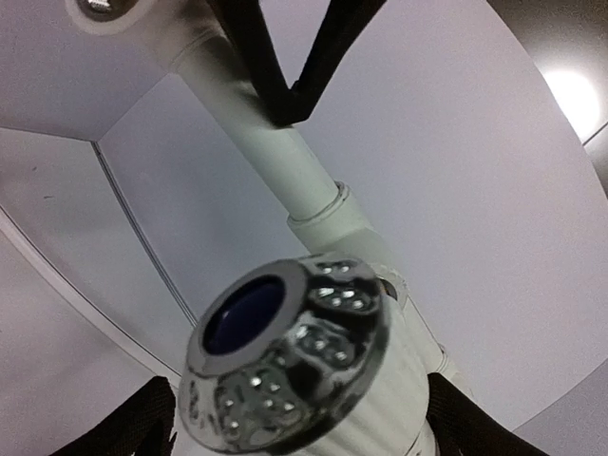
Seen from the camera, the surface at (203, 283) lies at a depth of 0.671 meters.
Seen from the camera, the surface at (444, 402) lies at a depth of 0.076 meters.
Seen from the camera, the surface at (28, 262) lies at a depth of 0.348 meters.
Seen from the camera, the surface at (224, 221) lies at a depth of 0.651 meters.
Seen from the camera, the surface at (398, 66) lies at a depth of 0.566 meters.
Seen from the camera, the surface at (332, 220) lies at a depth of 0.143 meters.
